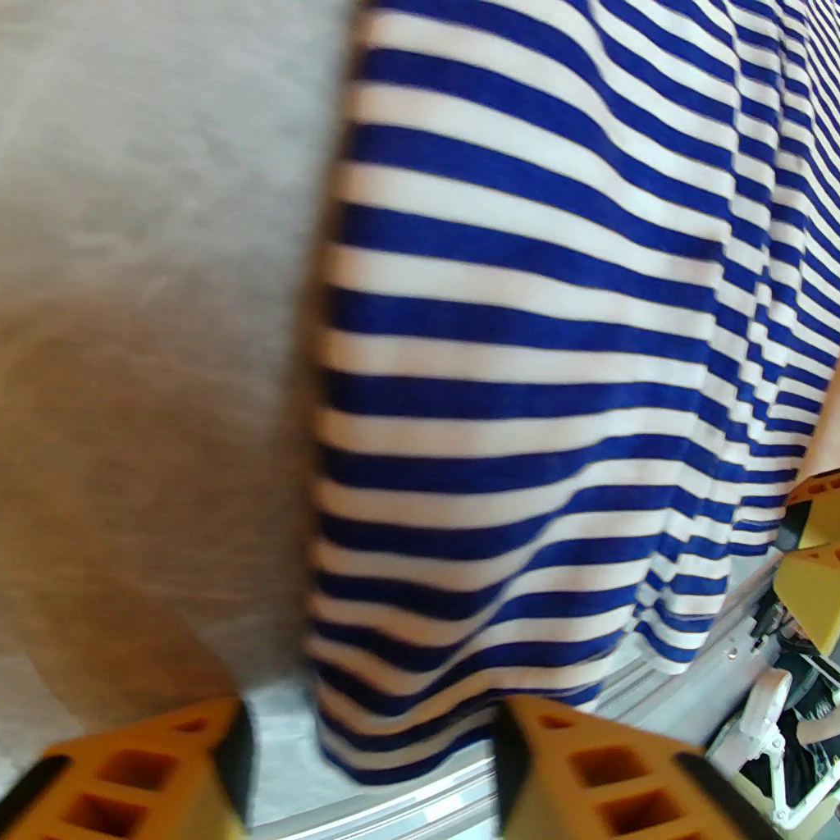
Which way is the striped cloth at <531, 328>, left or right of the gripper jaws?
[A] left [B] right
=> [B] right
